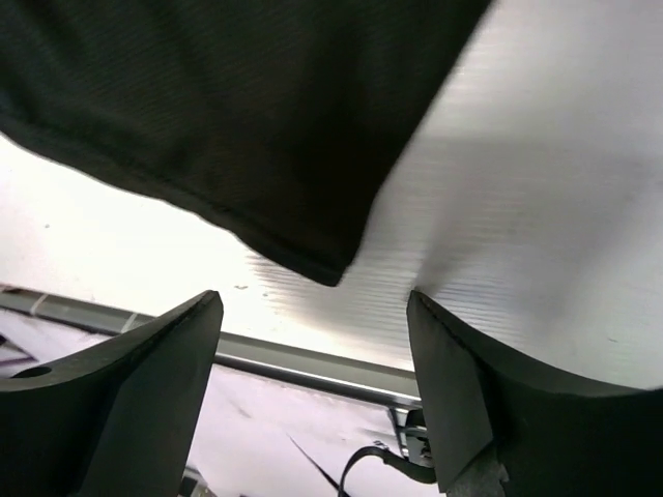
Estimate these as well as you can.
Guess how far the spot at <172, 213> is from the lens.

Looks like 15.9 centimeters.

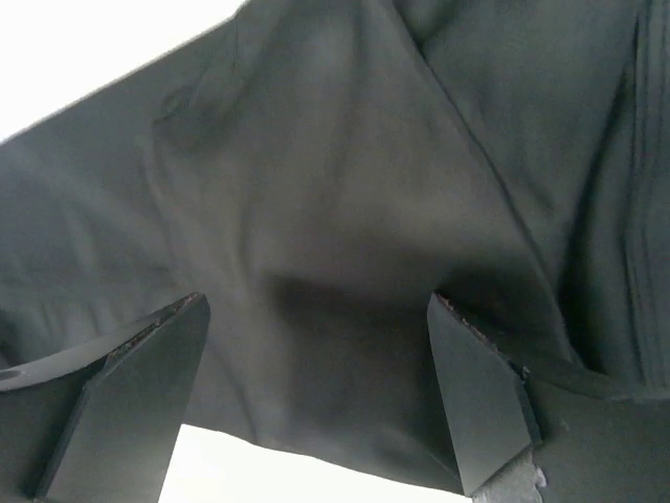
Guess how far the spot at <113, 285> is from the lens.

Looks like 25.2 centimeters.

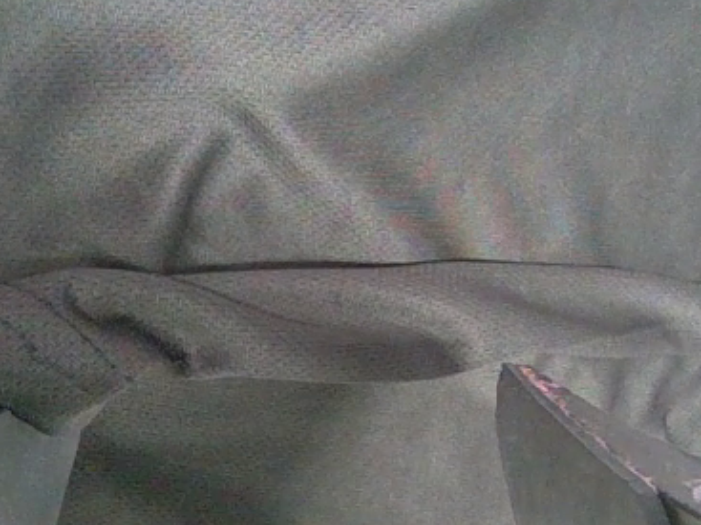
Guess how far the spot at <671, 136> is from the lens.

Looks like 21.7 centimeters.

